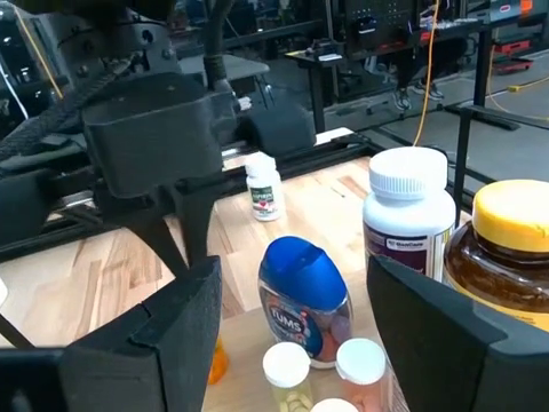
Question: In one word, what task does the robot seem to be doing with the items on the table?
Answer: Grasping

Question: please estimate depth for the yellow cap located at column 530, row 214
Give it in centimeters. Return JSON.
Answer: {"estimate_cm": 17.0}

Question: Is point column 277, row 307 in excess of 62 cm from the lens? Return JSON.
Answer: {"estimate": false}

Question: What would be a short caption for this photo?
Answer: Robot gripper over assorted bottles

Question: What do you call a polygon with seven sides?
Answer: A heptagon

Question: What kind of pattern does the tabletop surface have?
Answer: Light wood grain planks

